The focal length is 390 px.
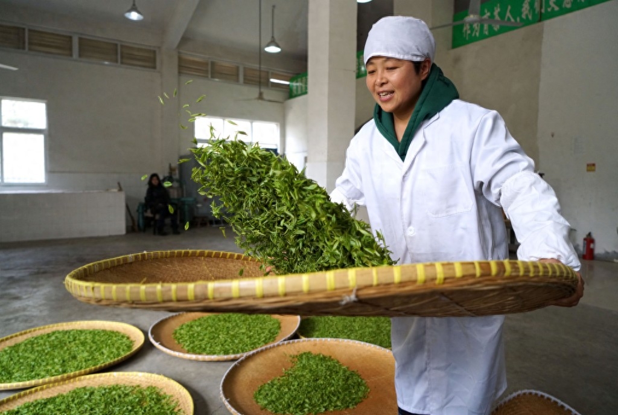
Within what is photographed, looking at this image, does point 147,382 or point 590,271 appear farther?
point 590,271

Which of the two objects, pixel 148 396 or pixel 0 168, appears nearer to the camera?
pixel 148 396

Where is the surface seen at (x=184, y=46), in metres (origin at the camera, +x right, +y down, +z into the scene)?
(-3.49, -4.50, 11.07)

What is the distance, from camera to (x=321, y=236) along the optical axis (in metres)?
1.24

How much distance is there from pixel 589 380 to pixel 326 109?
3.92 metres

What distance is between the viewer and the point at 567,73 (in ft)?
21.9

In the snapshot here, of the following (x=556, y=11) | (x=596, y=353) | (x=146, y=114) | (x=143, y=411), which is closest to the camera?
(x=143, y=411)

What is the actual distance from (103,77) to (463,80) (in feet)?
28.4

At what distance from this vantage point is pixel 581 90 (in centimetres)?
652

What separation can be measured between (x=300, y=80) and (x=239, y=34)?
89.0 inches

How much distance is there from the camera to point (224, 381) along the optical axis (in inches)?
92.3

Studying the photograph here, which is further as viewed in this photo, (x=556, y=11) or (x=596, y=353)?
(x=556, y=11)

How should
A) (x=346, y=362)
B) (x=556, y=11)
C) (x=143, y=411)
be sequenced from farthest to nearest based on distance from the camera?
(x=556, y=11) > (x=346, y=362) > (x=143, y=411)

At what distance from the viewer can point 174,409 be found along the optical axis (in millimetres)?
2088

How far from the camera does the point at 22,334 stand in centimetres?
309

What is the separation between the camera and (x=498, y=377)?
140 centimetres

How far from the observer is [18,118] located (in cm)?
916

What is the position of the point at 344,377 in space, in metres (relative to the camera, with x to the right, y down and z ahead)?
(0.22, 1.02, 2.38)

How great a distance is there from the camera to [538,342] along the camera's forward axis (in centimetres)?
329

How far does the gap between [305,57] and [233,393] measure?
40.0 ft

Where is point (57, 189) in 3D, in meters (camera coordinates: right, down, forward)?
(-6.06, -0.42, 9.50)

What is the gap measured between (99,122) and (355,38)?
24.5 feet

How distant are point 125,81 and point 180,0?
257cm
